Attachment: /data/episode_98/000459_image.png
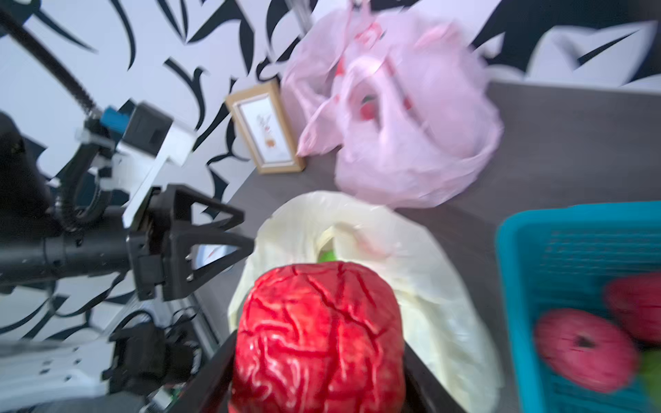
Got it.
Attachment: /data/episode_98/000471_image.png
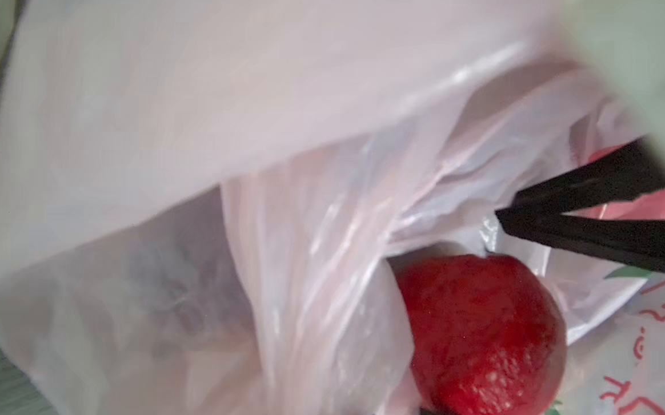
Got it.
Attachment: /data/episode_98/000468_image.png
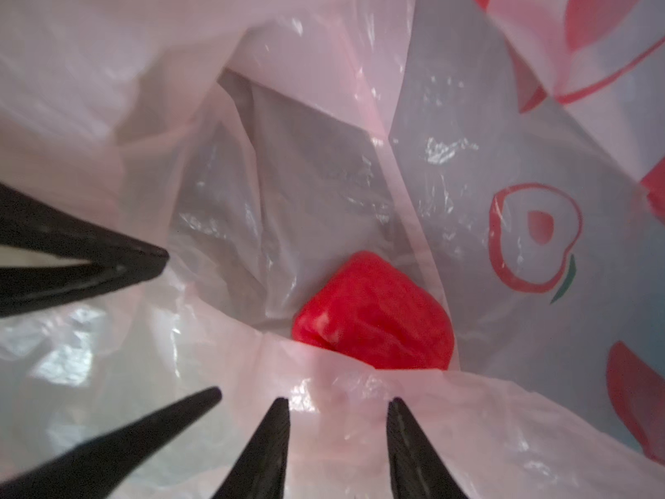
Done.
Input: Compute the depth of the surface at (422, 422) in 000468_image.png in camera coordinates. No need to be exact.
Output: Approximately 0.13 m
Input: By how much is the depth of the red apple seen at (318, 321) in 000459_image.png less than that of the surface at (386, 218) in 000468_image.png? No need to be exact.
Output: 0.10 m
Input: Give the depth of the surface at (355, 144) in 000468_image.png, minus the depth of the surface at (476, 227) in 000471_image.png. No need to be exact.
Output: 0.03 m
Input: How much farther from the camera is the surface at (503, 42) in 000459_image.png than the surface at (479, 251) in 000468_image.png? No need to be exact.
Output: 0.25 m
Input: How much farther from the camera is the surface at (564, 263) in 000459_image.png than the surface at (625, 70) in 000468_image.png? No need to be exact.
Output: 0.10 m
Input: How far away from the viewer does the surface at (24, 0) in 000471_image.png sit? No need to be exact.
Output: Approximately 0.11 m
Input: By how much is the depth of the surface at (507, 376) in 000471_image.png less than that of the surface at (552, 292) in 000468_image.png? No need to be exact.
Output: 0.06 m
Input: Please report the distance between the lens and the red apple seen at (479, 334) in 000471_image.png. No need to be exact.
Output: Approximately 0.11 m
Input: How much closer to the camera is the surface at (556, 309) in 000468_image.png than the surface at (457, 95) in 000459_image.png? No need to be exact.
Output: 0.20 m
